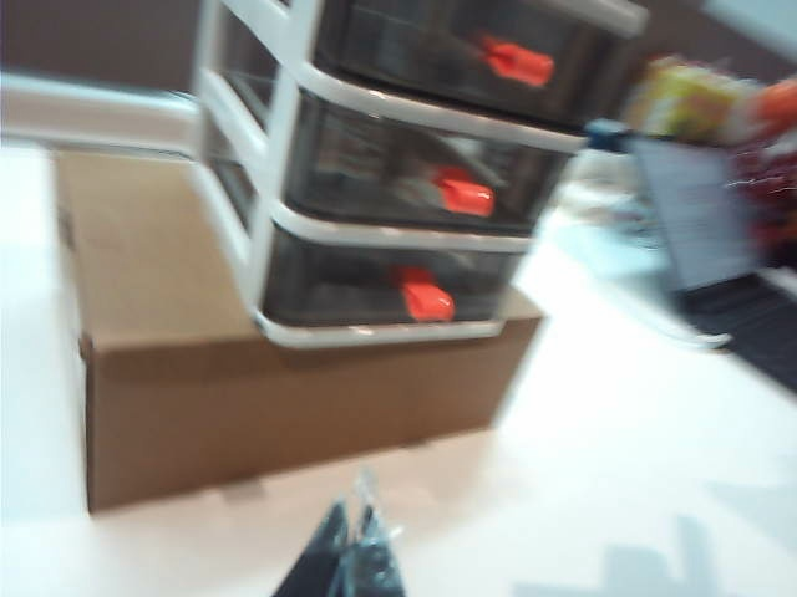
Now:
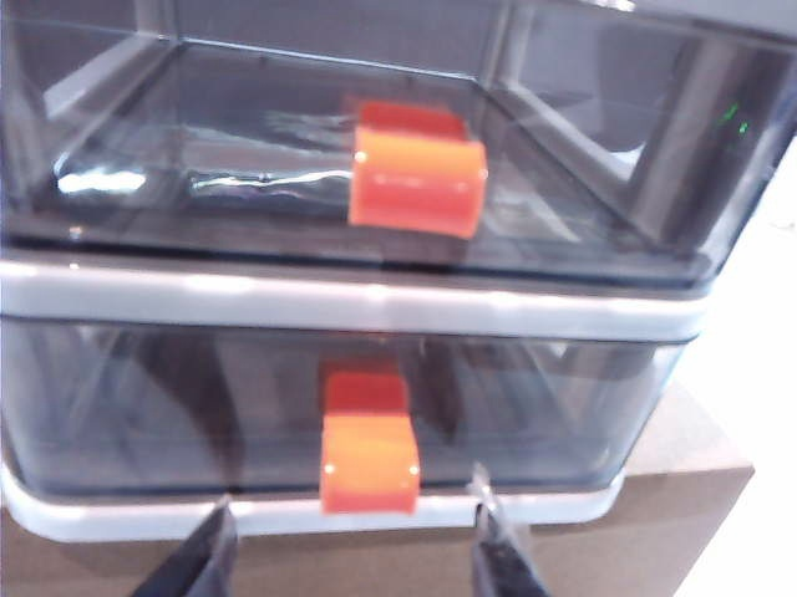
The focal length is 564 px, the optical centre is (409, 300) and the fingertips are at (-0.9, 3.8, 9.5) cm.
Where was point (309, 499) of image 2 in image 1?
[393, 323]
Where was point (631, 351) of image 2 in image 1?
[507, 258]
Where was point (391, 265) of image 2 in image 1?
[442, 224]
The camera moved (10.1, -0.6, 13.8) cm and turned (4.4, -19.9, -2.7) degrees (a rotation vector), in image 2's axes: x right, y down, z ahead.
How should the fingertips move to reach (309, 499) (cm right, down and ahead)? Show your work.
Match in image 1: (393, 323)
Lens distortion: small
With the camera's turn undone = (393, 323) rotated by (-4.4, 19.9, 2.7) degrees = (594, 373)
Disparity in x = 594 - 309 = 285 px
Pixels from centre = 594 - 409 = 185 px
Depth = (focal length × move right - pixels from centre × move ahead) / disparity = (564 × 10.1 - 185 × 13.8) / 285 = (5696.4 - 2553) / 285 = 3143.4 / 285 = 11.0 cm
Right of the camera = (x - centre x) × depth / focal length = (309 - 409) × 11.0 / 564 = -2.0 cm
Down from the camera = (y - centre y) × depth / focal length = (499 - 300) × 11.0 / 564 = 3.9 cm
Offset = (right, down, depth) - fingertips = (-2.0, 3.9, 11.0) - (-0.9, 3.8, 9.5) = (-1.1, 0.1, 1.5) cm
Would the fingertips close on that exact spot? maybe
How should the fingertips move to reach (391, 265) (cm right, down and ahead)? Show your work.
Match in image 1: (442, 224)
Lens distortion: small
With the camera's turn undone = (442, 224) rotated by (-4.4, 19.9, 2.7) degrees = (653, 270)
Disparity in x = 653 - 391 = 262 px
Pixels from centre = 653 - 409 = 244 px
Depth = (focal length × move right - pixels from centre × move ahead) / disparity = (564 × 10.1 - 244 × 13.8) / 262 = (5696.4 - 3367.2) / 262 = 2329.2 / 262 = 8.9 cm
Right of the camera = (x - centre x) × depth / focal length = (391 - 409) × 8.9 / 564 = -0.3 cm
Down from the camera = (y - centre y) × depth / focal length = (265 - 300) × 8.9 / 564 = -0.6 cm
Offset = (right, down, depth) - fingertips = (-0.3, -0.6, 8.9) - (-0.9, 3.8, 9.5) = (0.6, -4.4, -0.6) cm
Would the fingertips close on that exact spot? no
